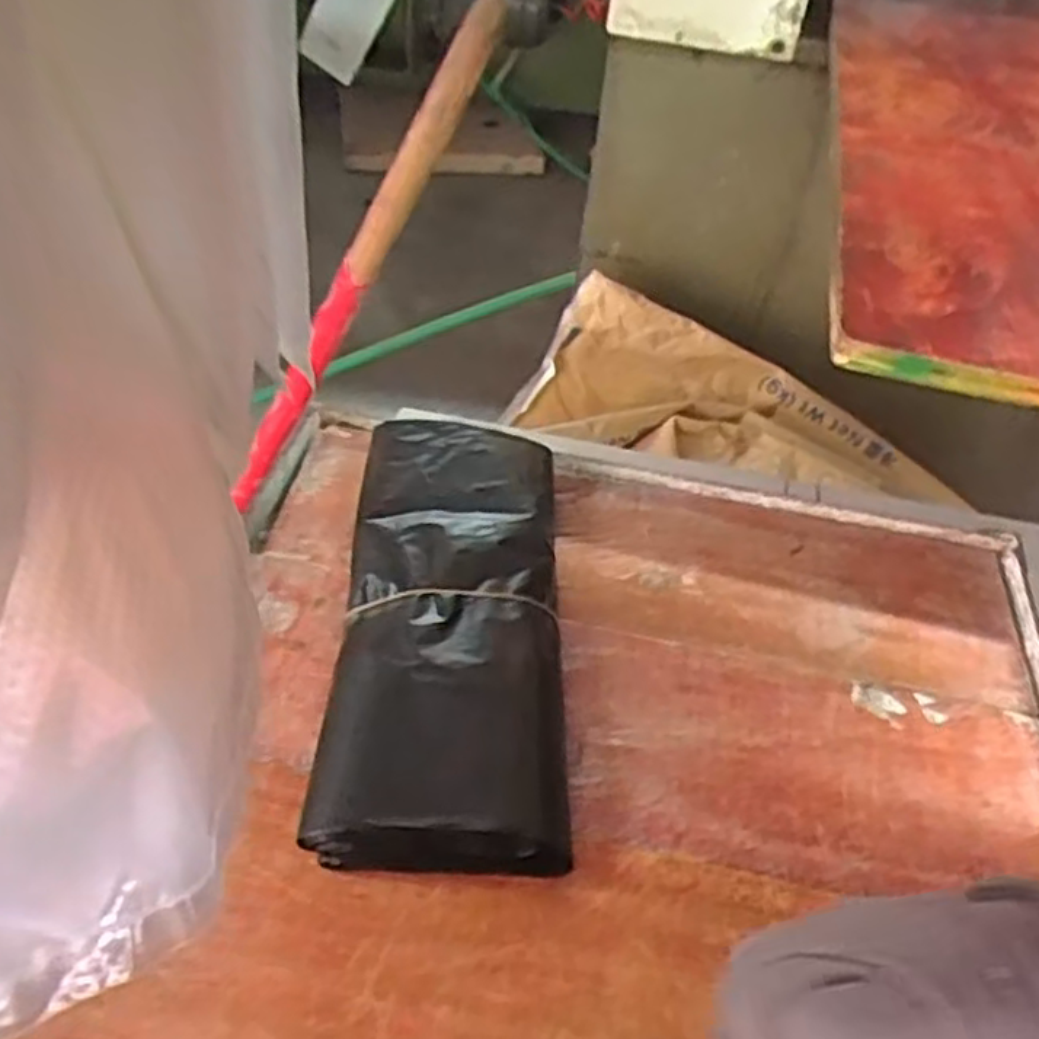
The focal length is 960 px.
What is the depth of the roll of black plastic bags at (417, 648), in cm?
54.2
